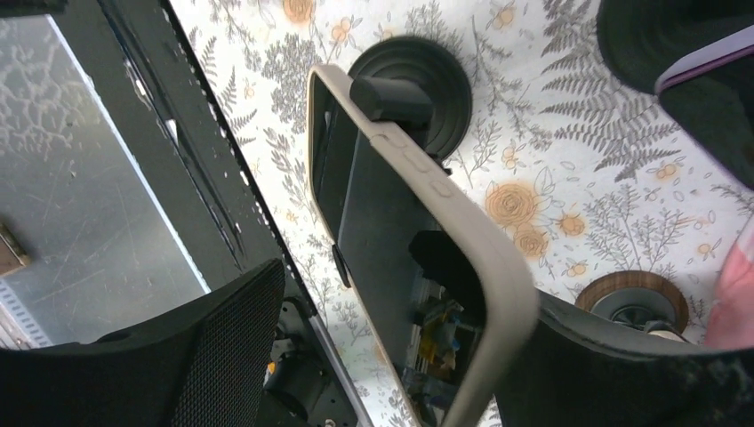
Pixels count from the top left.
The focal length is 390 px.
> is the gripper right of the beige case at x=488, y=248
No.
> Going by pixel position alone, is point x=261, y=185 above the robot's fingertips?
Yes.
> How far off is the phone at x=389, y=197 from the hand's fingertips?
1.6 inches.
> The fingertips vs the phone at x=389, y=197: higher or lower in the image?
Lower.
